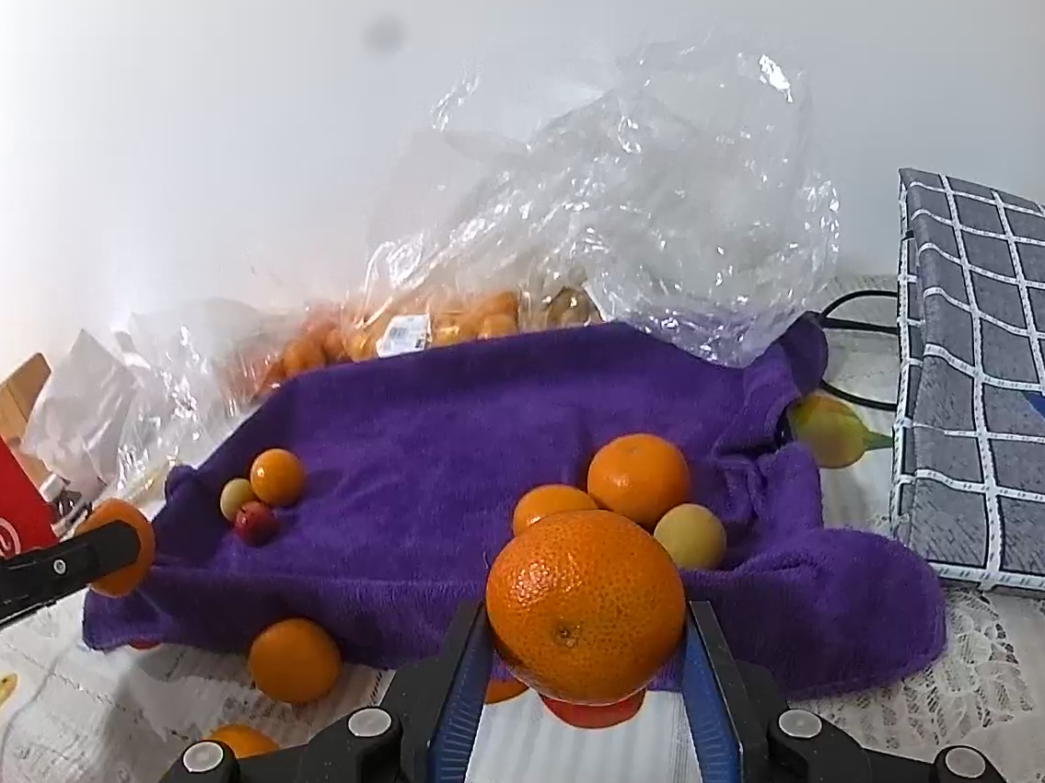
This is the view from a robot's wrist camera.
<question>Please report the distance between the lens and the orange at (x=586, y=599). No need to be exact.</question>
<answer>4 in</answer>
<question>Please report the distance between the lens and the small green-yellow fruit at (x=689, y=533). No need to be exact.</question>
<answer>8 in</answer>
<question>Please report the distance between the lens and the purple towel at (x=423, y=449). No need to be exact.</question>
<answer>13 in</answer>
